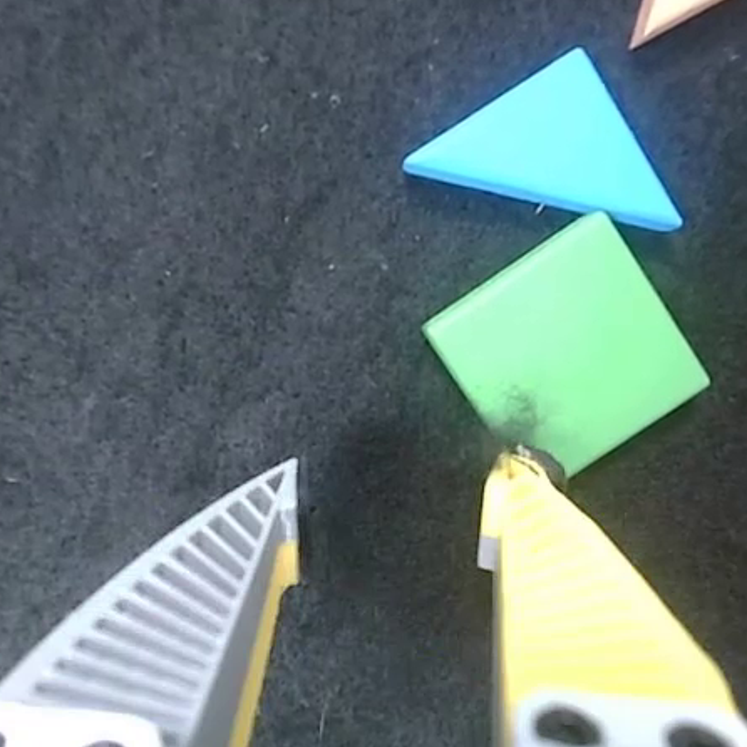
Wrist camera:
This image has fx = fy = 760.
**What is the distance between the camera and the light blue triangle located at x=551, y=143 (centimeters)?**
12.6 centimeters.

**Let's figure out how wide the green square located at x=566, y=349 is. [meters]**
0.035 meters.

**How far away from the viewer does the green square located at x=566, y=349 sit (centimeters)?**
12.7 centimeters.

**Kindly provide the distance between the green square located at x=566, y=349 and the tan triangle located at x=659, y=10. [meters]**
0.058 meters.

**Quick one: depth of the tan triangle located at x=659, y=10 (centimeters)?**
12.7 centimeters.

